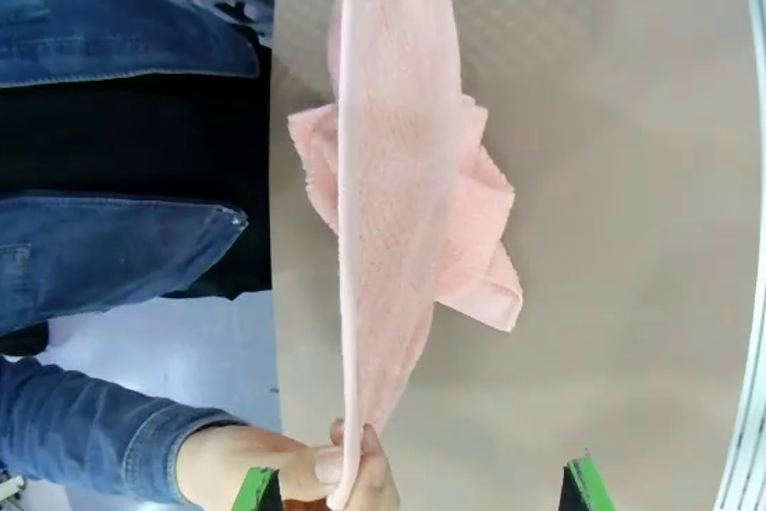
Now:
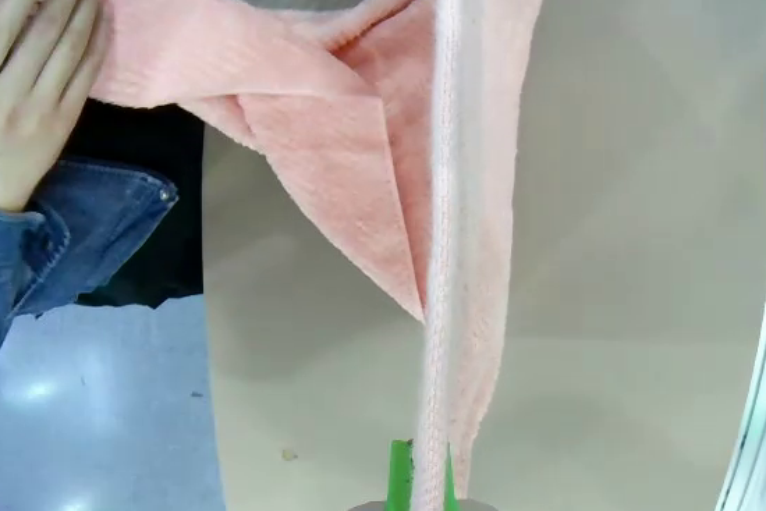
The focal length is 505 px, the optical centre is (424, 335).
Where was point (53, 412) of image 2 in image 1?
hidden
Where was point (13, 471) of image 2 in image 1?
hidden
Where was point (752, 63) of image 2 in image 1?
[732, 63]
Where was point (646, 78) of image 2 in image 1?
[632, 87]
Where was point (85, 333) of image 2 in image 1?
[170, 333]
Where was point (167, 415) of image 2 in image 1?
[246, 409]
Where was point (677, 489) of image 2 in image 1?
[681, 461]
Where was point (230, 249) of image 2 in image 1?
[292, 248]
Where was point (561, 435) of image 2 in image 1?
[571, 405]
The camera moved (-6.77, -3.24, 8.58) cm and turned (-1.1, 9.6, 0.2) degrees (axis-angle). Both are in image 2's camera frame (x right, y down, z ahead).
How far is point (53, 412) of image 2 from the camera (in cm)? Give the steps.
Match in image 1: hidden, so can't triangulate
Depth ≈ 182.2 cm
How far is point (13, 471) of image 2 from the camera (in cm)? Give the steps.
Match in image 1: hidden, so can't triangulate
Depth ≈ 204.5 cm
